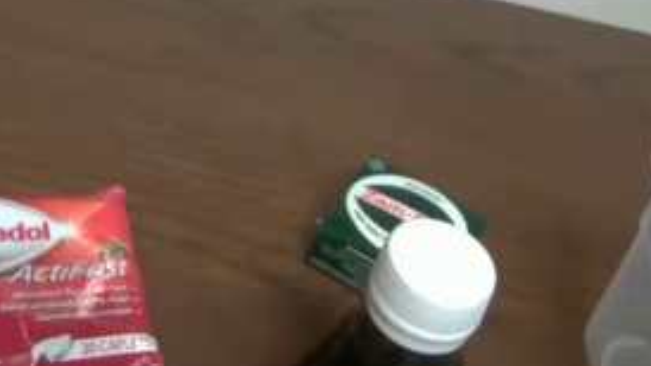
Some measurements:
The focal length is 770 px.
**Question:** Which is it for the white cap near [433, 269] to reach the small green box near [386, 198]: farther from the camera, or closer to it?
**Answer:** farther

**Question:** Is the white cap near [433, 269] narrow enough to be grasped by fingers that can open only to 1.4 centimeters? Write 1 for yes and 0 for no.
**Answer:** 0

